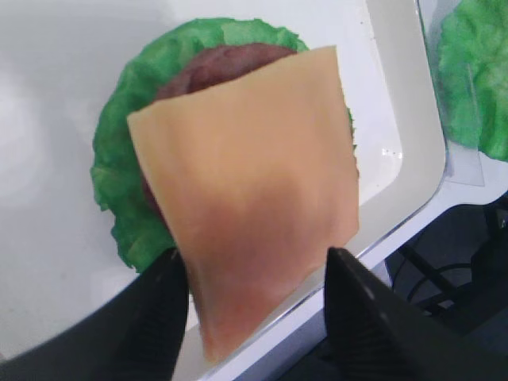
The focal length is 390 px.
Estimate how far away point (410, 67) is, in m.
0.216
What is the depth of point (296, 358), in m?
0.530
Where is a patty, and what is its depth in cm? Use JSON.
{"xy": [217, 65], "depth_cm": 13.2}
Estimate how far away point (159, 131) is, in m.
0.107
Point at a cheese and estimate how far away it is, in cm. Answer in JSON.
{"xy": [248, 163], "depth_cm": 11.8}
